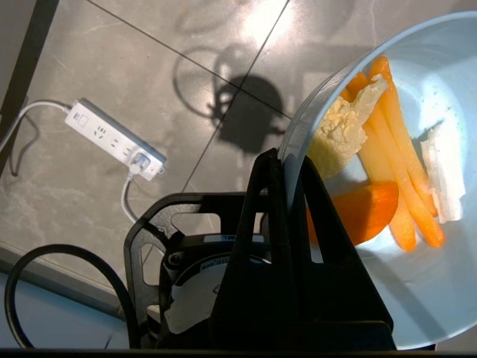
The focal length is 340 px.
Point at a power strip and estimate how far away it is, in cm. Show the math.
Location: (88, 120)
Edges: (71, 108), (162, 172)
Apparent size = √((162 − 71)² + (172 − 108)²) = 111 px
Actual size ≈ 21.6 cm
Distance = focal length × actual size / apparent size = 340 × 21.6 / 111 = 66.2 cm
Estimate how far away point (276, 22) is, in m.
0.641
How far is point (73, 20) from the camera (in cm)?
62.8
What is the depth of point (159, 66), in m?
0.663
